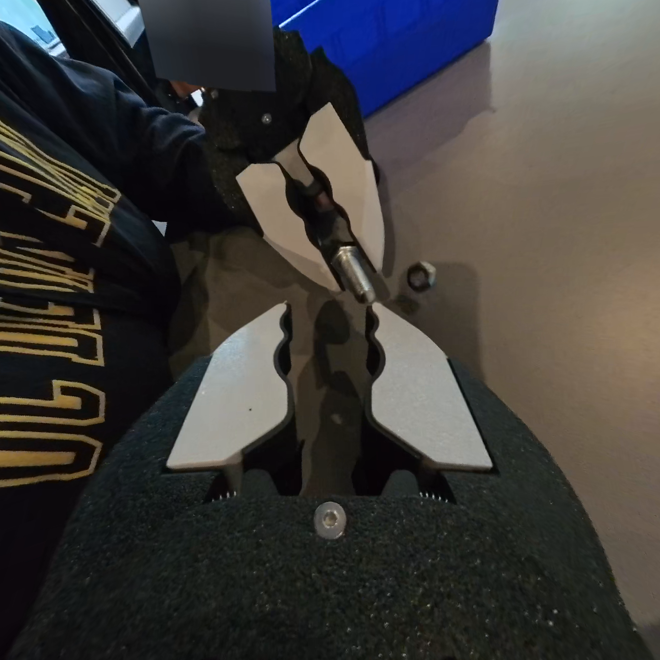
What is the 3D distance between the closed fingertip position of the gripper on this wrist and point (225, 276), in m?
0.162

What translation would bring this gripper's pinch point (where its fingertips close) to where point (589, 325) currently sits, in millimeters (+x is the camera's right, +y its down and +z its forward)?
(136, 8, 2)

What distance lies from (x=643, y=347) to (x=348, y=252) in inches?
5.88

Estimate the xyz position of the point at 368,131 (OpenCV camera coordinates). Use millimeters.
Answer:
(42, -216, 302)

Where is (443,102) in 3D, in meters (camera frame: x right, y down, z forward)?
(0.115, -0.230, 0.280)

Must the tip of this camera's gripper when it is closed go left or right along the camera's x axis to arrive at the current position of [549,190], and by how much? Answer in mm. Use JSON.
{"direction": "right", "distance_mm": 152}

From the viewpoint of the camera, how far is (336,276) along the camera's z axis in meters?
0.154

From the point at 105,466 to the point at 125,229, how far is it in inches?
8.82

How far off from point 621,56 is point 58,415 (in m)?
0.463

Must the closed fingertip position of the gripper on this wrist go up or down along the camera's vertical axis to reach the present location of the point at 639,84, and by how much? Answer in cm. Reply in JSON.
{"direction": "up", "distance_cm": 17.4}

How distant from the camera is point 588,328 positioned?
0.144m

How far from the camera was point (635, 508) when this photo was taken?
0.358 feet

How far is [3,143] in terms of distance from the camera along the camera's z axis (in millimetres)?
167

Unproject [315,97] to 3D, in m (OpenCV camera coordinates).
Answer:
(-0.008, -0.127, 0.151)

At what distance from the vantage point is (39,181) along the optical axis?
0.172 metres

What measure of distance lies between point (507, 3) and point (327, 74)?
38.3cm

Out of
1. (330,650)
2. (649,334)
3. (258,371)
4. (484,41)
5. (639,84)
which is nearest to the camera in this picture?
(330,650)

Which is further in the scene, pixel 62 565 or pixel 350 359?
pixel 350 359

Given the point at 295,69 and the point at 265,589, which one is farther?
the point at 295,69

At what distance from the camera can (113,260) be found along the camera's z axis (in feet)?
0.651

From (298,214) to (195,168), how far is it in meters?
0.186

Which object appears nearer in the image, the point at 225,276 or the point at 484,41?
the point at 225,276

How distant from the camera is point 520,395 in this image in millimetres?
140

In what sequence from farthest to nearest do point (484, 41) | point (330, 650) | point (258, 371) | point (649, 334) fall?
point (484, 41), point (649, 334), point (258, 371), point (330, 650)

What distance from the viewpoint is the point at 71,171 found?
0.209m

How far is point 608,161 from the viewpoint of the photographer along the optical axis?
186 millimetres

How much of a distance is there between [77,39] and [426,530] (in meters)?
0.971
